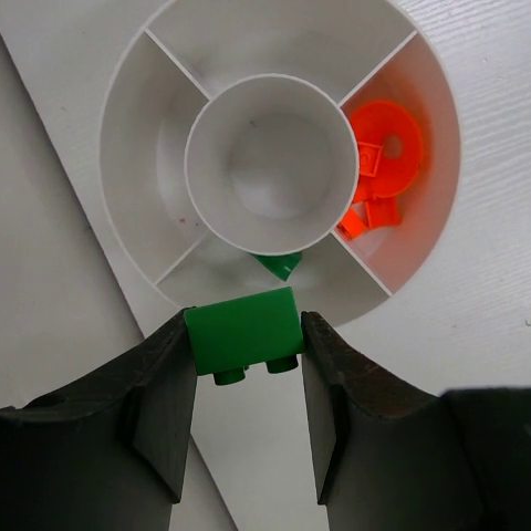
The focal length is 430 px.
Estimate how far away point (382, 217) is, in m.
0.24
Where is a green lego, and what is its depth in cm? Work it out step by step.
Pixel: (242, 332)
Edges: (238, 299), (252, 363)
Size in pixels = sqrt((252 - 238)^2 + (363 - 299)^2) = 66 px
Actual size: about 1.9 cm
Distance from the camera = focal length * actual size / size in pixels = 430 * 1.9 / 66 = 12.4 cm
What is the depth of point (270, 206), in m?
0.25
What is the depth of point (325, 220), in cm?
17.4
